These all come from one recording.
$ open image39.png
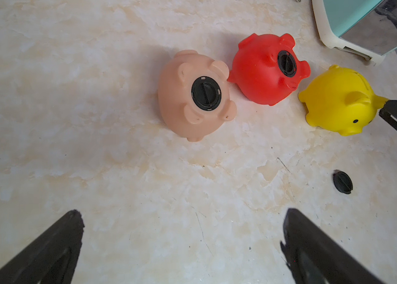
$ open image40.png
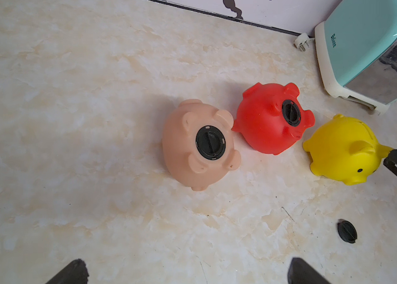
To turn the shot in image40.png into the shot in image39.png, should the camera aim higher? No.
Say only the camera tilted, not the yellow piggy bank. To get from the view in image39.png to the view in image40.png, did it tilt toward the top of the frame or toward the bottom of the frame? Toward the top of the frame.
